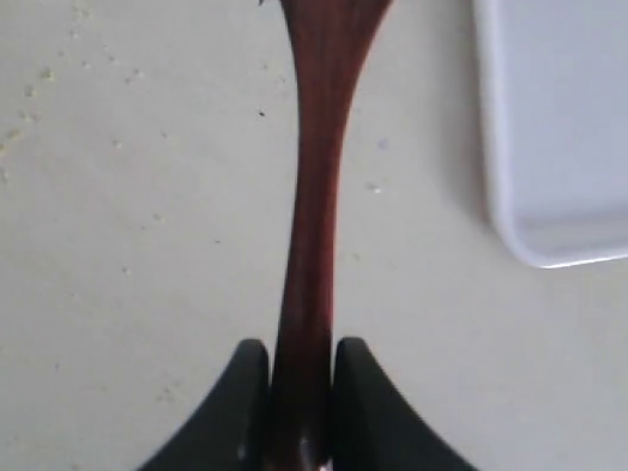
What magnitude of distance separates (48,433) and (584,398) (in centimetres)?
24.5

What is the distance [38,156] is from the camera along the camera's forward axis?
20.9 cm

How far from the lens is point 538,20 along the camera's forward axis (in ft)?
0.90

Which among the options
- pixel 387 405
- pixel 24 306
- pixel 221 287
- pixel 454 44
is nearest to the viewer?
pixel 387 405

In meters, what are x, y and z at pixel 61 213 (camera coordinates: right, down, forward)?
(-0.091, -0.008, 0.213)

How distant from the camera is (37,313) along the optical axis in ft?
0.70

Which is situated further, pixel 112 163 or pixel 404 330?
pixel 404 330

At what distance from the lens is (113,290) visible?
0.722ft

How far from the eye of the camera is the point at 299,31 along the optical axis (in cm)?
10.2

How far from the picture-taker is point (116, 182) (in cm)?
21.8

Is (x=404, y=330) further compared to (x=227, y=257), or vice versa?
(x=404, y=330)

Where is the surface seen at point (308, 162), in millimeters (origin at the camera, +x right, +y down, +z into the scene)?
(-1, -13, 102)

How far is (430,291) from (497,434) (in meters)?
0.08

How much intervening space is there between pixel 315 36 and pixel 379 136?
0.15 m

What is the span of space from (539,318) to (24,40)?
249mm

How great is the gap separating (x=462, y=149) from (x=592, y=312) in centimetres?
10.9

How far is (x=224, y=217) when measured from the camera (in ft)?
0.76

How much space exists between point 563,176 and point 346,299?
0.400 feet

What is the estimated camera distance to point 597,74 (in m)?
0.29

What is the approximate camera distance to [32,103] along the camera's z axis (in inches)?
8.18

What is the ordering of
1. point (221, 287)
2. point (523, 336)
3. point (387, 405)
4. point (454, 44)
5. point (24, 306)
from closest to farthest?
point (387, 405) → point (24, 306) → point (221, 287) → point (454, 44) → point (523, 336)

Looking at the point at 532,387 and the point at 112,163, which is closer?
the point at 112,163

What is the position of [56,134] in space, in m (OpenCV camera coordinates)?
(-0.092, -0.036, 0.211)
